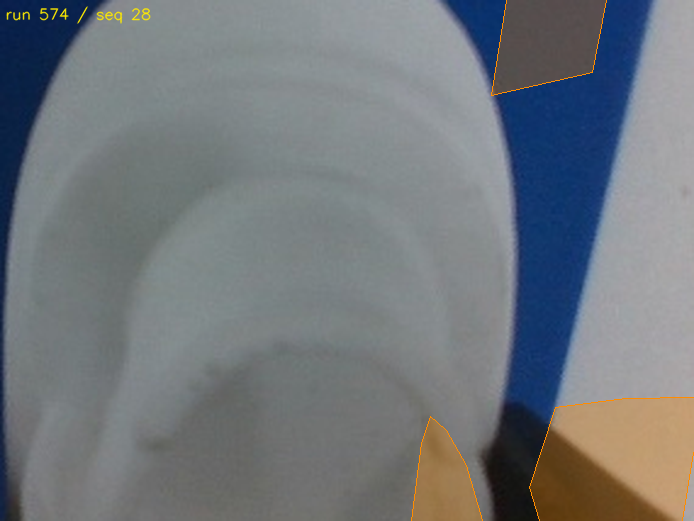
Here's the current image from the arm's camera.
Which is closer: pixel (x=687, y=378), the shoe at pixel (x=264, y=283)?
shoe at pixel (x=264, y=283)

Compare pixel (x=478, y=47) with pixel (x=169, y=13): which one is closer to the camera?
pixel (x=169, y=13)

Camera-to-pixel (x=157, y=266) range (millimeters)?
122

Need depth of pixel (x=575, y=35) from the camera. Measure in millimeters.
150

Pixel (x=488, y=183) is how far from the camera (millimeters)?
134

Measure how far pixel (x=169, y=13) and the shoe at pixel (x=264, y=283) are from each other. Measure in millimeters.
33

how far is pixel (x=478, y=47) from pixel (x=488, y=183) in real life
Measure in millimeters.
25

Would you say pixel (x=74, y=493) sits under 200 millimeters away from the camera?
Yes

